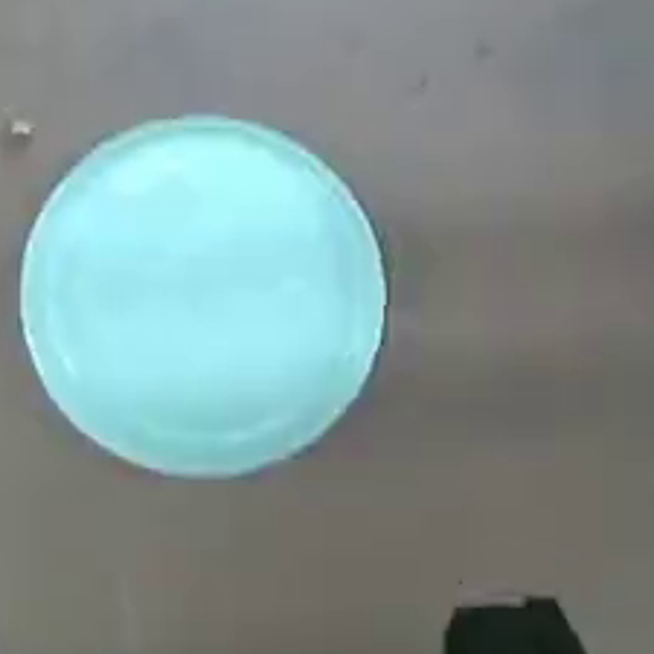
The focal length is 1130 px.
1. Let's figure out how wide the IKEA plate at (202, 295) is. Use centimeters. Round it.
19 cm
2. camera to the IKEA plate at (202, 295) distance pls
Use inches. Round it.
23 in
